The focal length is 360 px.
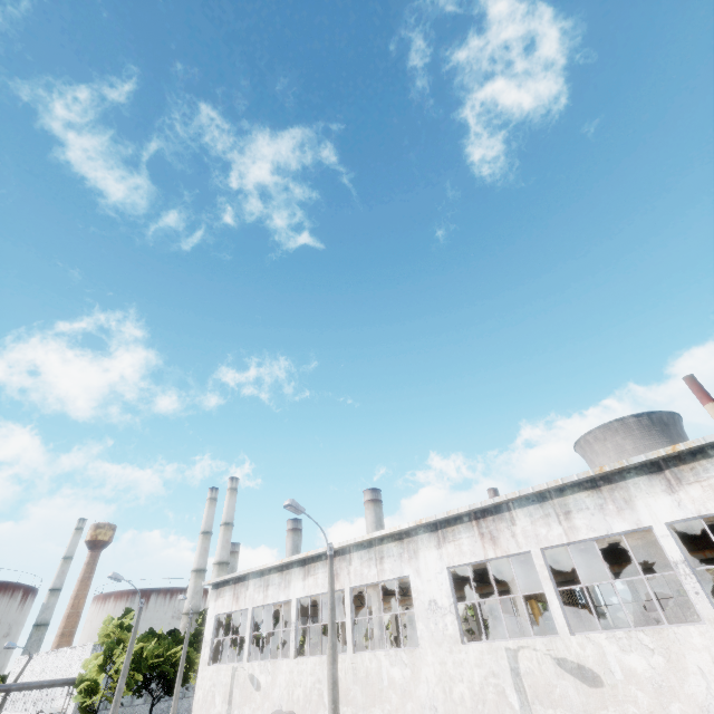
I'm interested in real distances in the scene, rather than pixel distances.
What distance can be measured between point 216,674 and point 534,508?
21723 mm

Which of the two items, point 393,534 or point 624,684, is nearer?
point 624,684

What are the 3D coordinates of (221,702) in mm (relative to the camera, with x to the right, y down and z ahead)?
(-7778, 19812, 20484)

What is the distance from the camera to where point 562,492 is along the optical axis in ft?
45.8

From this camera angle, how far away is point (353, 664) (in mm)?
16406

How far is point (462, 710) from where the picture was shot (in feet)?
42.7

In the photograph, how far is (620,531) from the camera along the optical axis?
40.3 ft

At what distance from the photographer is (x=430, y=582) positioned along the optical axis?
51.7ft

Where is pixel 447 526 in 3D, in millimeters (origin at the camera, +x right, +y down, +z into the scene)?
(4163, 7738, 16344)

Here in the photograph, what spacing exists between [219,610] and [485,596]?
2128 cm

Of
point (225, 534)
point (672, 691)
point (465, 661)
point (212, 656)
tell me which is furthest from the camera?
point (225, 534)

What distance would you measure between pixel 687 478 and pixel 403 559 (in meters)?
11.6

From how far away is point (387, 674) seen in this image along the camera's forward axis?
1523 centimetres

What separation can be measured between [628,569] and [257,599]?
2368cm

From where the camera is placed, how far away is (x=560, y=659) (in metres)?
11.9

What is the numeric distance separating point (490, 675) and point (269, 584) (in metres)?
14.0

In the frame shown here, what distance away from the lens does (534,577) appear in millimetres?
28453

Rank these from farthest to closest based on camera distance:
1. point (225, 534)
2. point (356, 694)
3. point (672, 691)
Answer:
1. point (225, 534)
2. point (356, 694)
3. point (672, 691)

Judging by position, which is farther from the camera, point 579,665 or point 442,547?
point 442,547

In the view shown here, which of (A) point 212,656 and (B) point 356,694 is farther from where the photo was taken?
(A) point 212,656

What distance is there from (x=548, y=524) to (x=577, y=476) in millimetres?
2187

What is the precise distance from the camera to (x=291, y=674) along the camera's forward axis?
18.3 meters

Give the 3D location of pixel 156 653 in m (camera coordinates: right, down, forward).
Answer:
(-18.14, 26.84, 32.34)
